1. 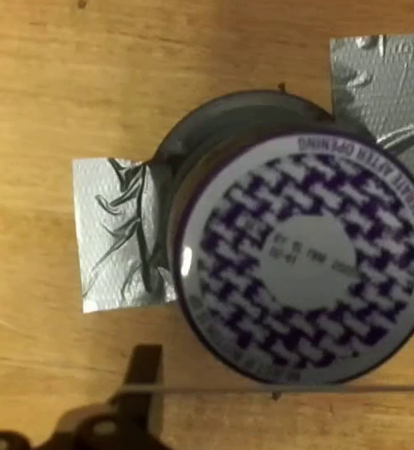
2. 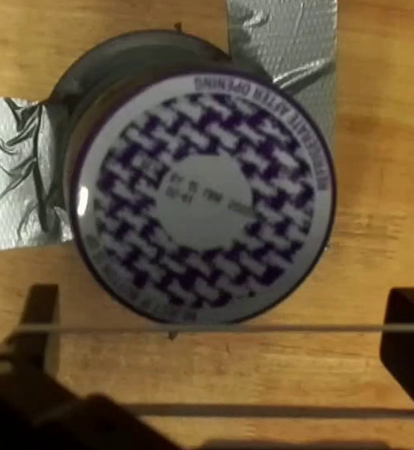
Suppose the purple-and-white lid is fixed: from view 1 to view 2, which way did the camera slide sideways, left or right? right
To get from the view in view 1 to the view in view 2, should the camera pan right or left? right
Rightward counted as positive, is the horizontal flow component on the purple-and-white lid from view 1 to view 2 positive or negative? negative
